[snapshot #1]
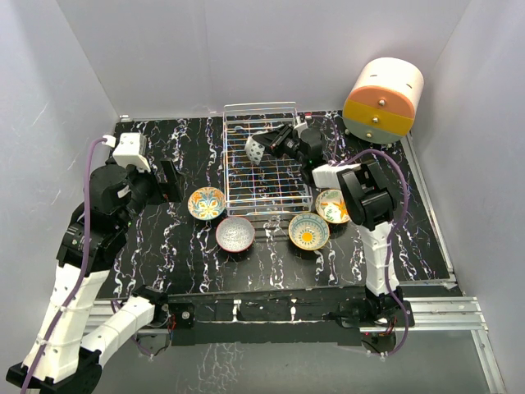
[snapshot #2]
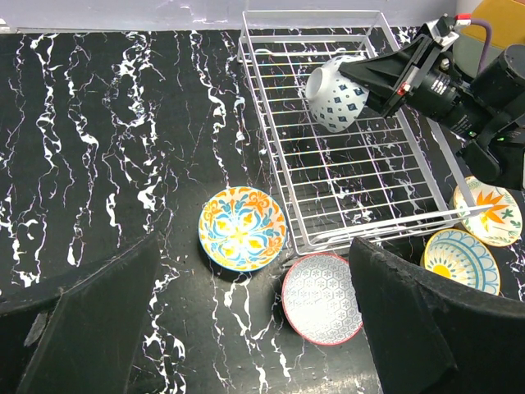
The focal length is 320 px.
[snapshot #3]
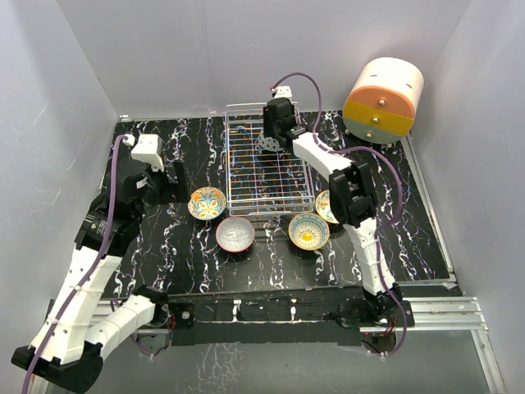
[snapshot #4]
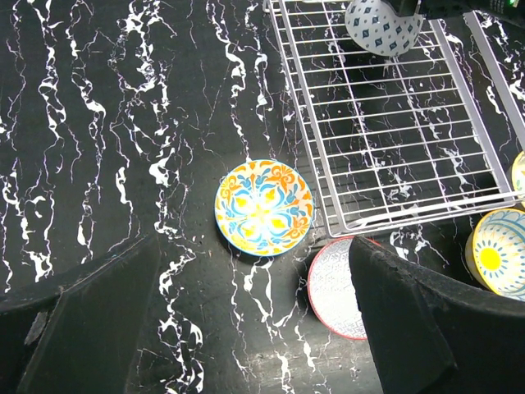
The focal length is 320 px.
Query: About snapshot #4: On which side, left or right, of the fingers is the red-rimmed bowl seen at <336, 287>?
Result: Right.
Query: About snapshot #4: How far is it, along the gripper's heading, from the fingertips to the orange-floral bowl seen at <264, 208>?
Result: 19.1 centimetres.
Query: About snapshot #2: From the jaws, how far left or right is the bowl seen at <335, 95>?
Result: 10.8 centimetres right.
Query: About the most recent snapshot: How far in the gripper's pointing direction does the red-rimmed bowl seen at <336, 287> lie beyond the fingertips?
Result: 10.0 centimetres.
